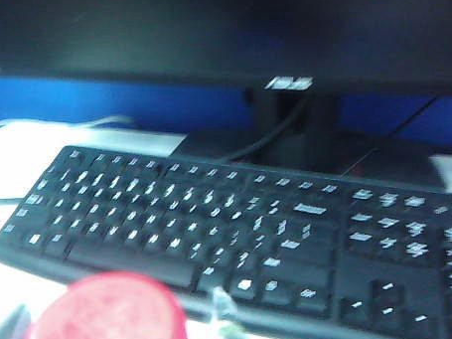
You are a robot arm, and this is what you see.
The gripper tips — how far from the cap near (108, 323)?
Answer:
1.4 cm
